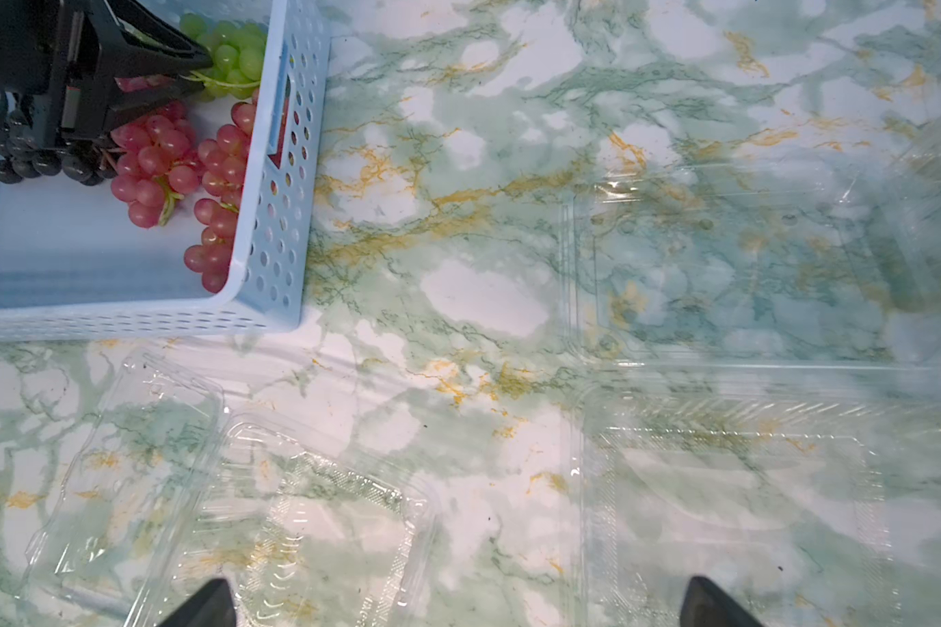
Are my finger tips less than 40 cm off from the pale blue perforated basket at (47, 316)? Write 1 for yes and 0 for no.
1
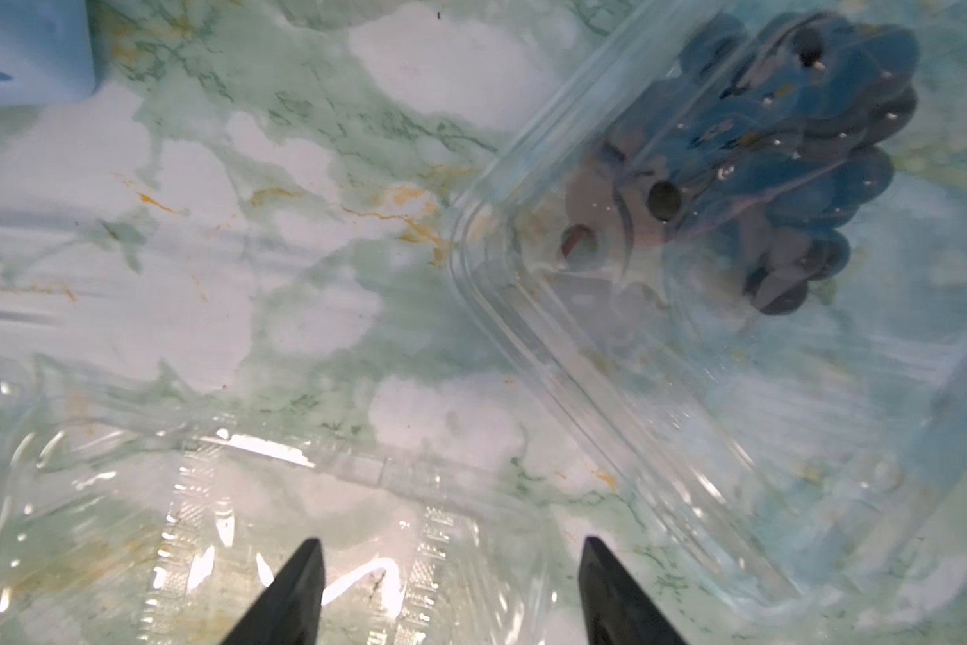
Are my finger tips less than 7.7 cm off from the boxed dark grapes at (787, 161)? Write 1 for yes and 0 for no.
0
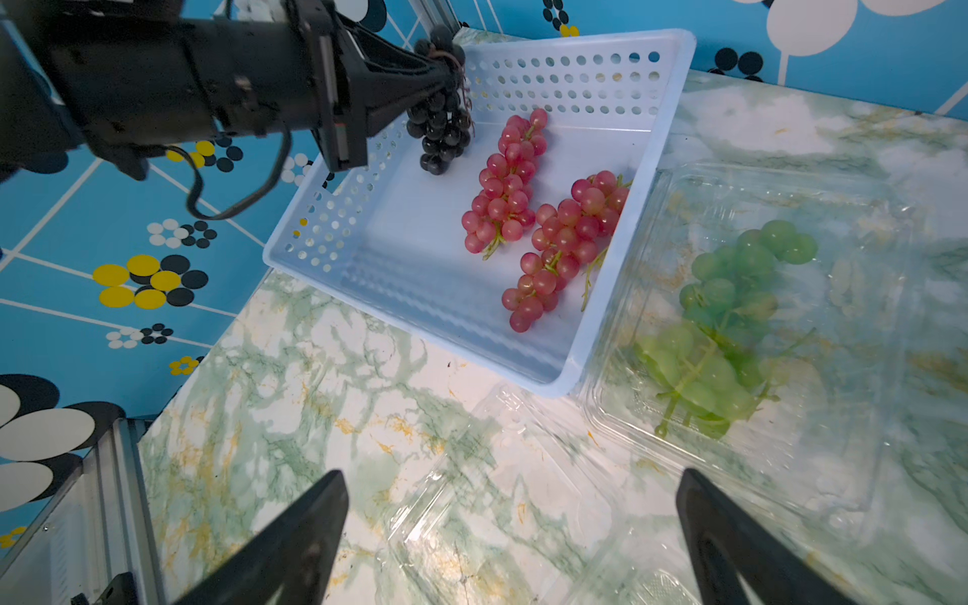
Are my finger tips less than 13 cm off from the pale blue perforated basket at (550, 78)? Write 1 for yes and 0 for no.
0
